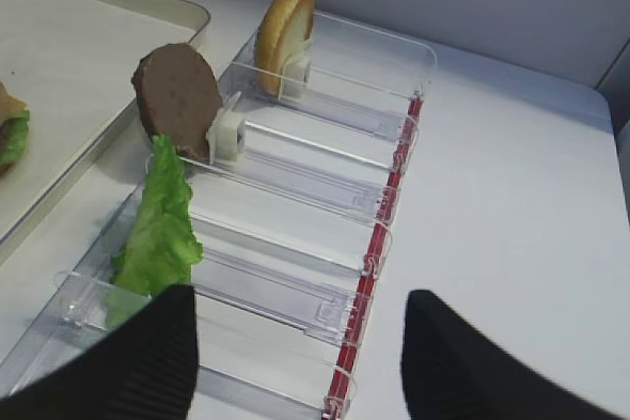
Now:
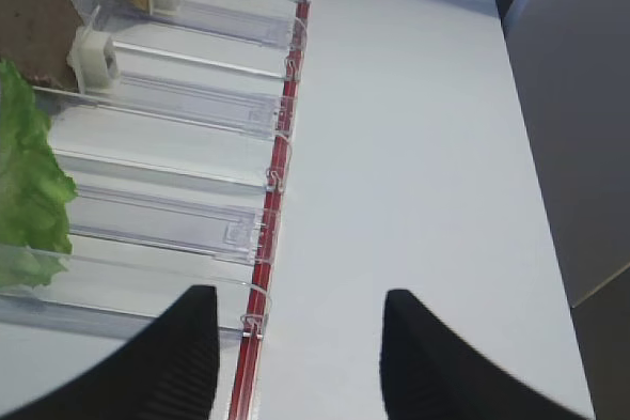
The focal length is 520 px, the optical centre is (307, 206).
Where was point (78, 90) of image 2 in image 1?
[209, 160]
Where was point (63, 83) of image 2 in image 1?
[198, 154]
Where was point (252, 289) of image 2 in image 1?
[337, 370]
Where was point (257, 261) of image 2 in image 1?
[345, 343]
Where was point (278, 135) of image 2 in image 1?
[378, 222]
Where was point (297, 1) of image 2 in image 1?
[411, 99]
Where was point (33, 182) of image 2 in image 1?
[167, 242]
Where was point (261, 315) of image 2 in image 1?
[342, 399]
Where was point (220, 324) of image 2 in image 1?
[303, 399]
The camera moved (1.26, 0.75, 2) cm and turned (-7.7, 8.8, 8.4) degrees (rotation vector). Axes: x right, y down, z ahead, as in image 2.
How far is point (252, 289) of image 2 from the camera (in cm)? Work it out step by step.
Same point in image 1: (337, 370)
Lens distortion: small
Without the rotation = (337, 370) rotated by (7.7, -8.8, -8.4) degrees = (275, 296)
Parallax in x = 275 - 252 = 23 px
Pixels from centre = 275 - 307 = -32 px
Depth = (focal length * move right - pixels from centre * move ahead) / parallax = (520 * 1.26 - (-32) * 2) / 23 = (655.2 - (-64)) / 23 = 719.2 / 23 = 31.3 cm
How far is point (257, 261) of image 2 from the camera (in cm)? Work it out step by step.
Same point in image 1: (345, 343)
Lens distortion: small
Without the rotation = (345, 343) rotated by (7.7, -8.8, -8.4) degrees = (279, 269)
Parallax in x = 279 - 257 = 22 px
Pixels from centre = 279 - 307 = -28 px
Depth = (focal length * move right - pixels from centre * move ahead) / parallax = (520 * 1.26 - (-28) * 2) / 22 = (655.2 - (-56)) / 22 = 711.2 / 22 = 32.3 cm
